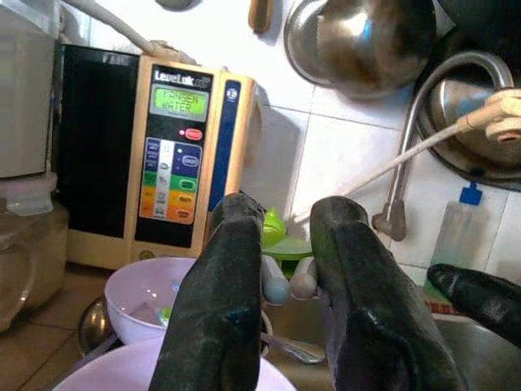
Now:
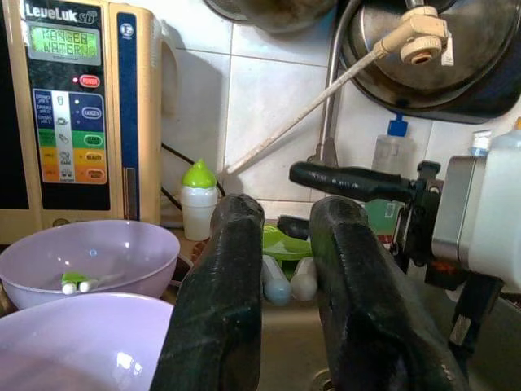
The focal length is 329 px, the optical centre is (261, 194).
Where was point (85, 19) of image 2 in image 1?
[199, 83]
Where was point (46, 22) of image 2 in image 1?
[169, 85]
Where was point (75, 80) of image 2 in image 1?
[181, 132]
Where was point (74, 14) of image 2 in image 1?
[192, 79]
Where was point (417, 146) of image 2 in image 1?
[490, 216]
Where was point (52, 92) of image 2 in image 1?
[161, 141]
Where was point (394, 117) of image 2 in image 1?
[468, 185]
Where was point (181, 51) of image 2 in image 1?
[265, 107]
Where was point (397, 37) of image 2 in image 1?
[484, 115]
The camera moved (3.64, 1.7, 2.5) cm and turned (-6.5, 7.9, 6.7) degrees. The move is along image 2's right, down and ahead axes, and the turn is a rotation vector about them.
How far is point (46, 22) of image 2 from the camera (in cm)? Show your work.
Same point in image 1: (169, 85)
Lens distortion: small
Corrected for the turn = (169, 85) rotated by (6.5, -7.9, -6.7) degrees = (96, 50)
Disparity in x = 96 - 46 = 50 px
Pixels from centre = 96 - 261 = -165 px
Depth = (focal length * move right - pixels from centre * move ahead) / disparity = (329 * 3.64 - (-165) * 2.5) / 50 = (1197.56 - (-412.5)) / 50 = 1610.06 / 50 = 32.2 cm
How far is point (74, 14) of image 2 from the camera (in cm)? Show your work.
Same point in image 1: (192, 79)
Lens distortion: small
Corrected for the turn = (192, 79) rotated by (6.5, -7.9, -6.7) degrees = (122, 42)
Disparity in x = 122 - 74 = 48 px
Pixels from centre = 122 - 261 = -139 px
Depth = (focal length * move right - pixels from centre * move ahead) / disparity = (329 * 3.64 - (-139) * 2.5) / 48 = (1197.56 - (-347.5)) / 48 = 1545.06 / 48 = 32.2 cm
